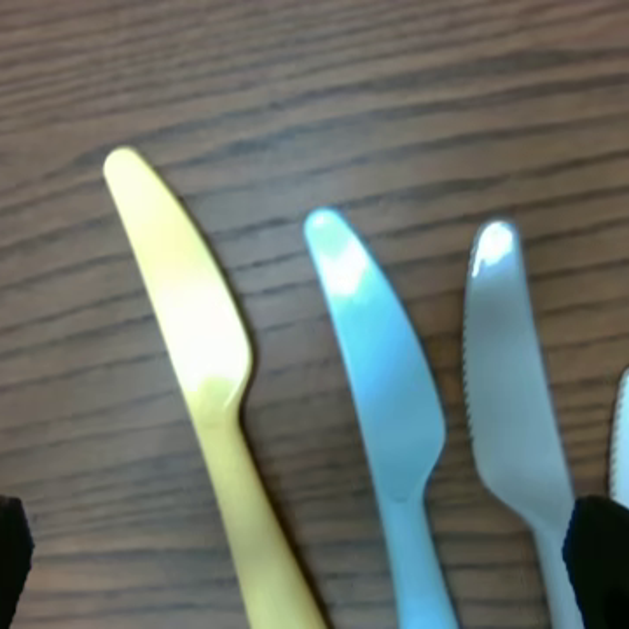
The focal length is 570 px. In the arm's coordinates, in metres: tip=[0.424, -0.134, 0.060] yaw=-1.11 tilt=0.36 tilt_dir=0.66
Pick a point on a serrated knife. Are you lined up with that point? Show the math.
Serrated knife: at (402, 421)
Spot straight below the gripper: (308, 417)
Error right in the image ≈ 0.026 m
Error up in the image ≈ 0.001 m
Image right, in the arm's axes = (cos(yaw), sin(yaw)) = (cos(-1.11), sin(-1.11)) = (0.445, -0.896)
Image up, in the arm's axes = (-sin(yaw), cos(yaw)) = (0.896, 0.445)
Move = error right × image right + error up × image up = 0.026 × (0.445, -0.896) + 0.001 × (0.896, 0.445) = (0.012, -0.023) m
Goal = tip + move = (0.424, -0.134) + (0.012, -0.023) = (0.436, -0.157) m
Distance to move = √(0.012² + (-0.023)²) = 0.026 m
Lined up (within 0.02 m)? 0.026 ≥ 0.02, so no
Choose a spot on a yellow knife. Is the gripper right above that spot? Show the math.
Yellow knife: at (187, 290)
Spot straight below the gripper: (308, 417)
Error right in the image ≈ -0.035 m
Error up in the image ≈ 0.036 m
Image right, in the arm's axes = (cos(yaw), sin(yaw)) = (cos(-1.11), sin(-1.11)) = (0.445, -0.896)
Image up, in the arm's axes = (-sin(yaw), cos(yaw)) = (0.896, 0.445)
Move = error right × image right + error up × image up = -0.035 × (0.445, -0.896) + 0.036 × (0.896, 0.445) = (0.017, 0.047) m
Goal = tip + move = (0.424, -0.134) + (0.017, 0.047) = (0.441, -0.087) m
Distance to move = √(0.017² + 0.047²) = 0.050 m
Lined up (within 0.02 m)? 0.050 ≥ 0.02, so no
